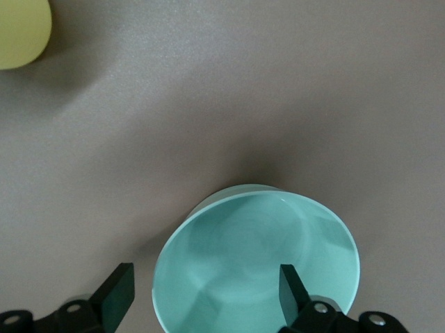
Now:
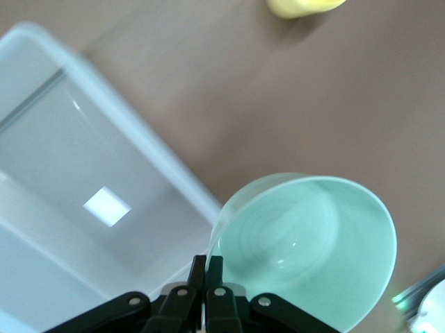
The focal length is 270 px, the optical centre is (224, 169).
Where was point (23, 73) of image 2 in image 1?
out of view
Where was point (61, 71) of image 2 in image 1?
out of view
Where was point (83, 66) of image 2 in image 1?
out of view
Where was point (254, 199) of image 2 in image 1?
moved
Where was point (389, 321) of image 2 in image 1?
out of view
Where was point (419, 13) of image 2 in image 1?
[308, 77]
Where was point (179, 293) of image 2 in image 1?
on the gripper
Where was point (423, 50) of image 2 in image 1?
[328, 145]
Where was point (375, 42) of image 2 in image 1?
[218, 132]
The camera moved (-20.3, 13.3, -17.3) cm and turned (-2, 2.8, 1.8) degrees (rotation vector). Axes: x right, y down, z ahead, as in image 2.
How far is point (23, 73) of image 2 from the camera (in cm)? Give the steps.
Match in image 1: out of view, so can't triangulate
Depth by eye ≈ 28.7 cm
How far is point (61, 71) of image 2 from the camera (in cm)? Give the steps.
Match in image 1: out of view, so can't triangulate
Depth by eye ≈ 29.3 cm
